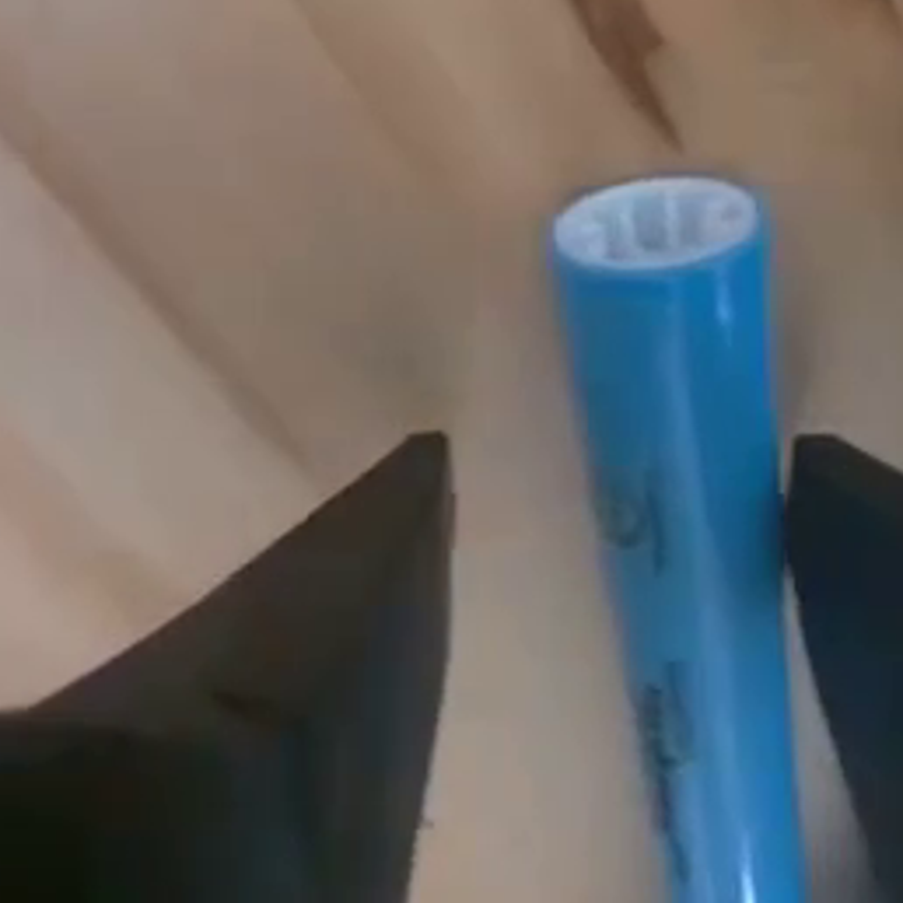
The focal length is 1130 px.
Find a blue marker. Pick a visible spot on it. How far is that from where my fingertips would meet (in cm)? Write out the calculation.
Where the fingertips would meet: at (629, 484), depth ≈ 10.9 cm
Blue marker: at (659, 243), depth ≈ 9.1 cm
Ahead = object depth − fingertip depth = 9.1 − 10.9 = -1.8 cm
Right of the fingertips ≈ 0.1 cm
Down from the fingertips ≈ -2.2 cm
Total distance = √(ahead² + right² + down²) = √((-1.8)² + 0.1² + (-2.2)²) = 2.8 cm
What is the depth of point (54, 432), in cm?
11.3
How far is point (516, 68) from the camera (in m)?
0.096
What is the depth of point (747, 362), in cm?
9.2
